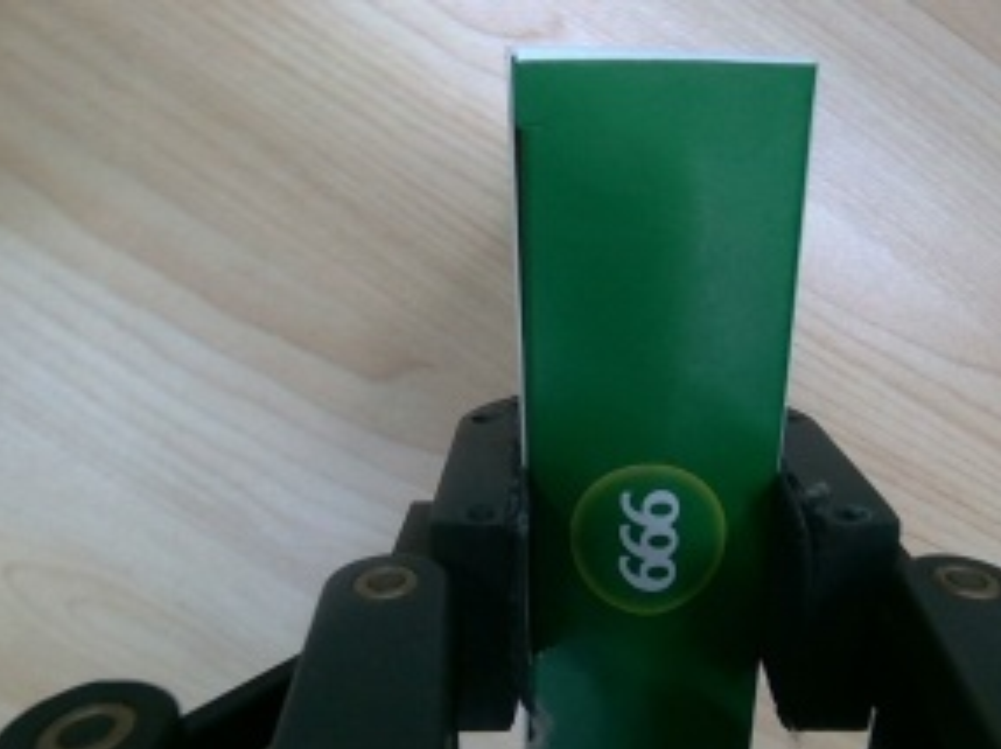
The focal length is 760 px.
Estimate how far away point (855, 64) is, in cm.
19.9
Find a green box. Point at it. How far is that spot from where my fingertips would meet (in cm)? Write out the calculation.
Where the fingertips would meet: pixel (629, 463), depth ≈ 11.2 cm
Green box: pixel (659, 138), depth ≈ 7.3 cm
Forward = object depth - fingertip depth = 7.3 - 11.2 = -3.9 cm
Right of the fingertips ≈ 0.0 cm
Down from the fingertips ≈ -3.4 cm
Straight-line distance = sqrt(forward^2 + right^2 + down^2) = sqrt((-3.9)^2 + 0.0^2 + (-3.4)^2) = 5.2 cm
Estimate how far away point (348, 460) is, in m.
0.227
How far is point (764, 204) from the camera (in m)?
0.075
